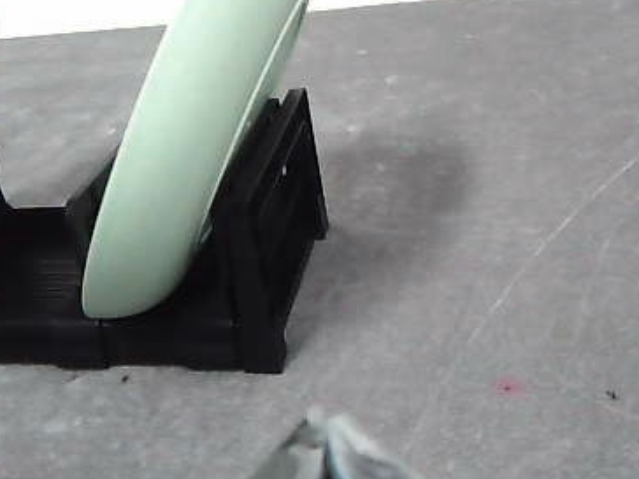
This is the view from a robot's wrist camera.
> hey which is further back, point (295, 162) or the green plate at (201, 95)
point (295, 162)
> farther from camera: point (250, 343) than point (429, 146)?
no
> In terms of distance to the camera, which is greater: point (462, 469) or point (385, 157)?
point (385, 157)
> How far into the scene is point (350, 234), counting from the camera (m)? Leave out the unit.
0.413
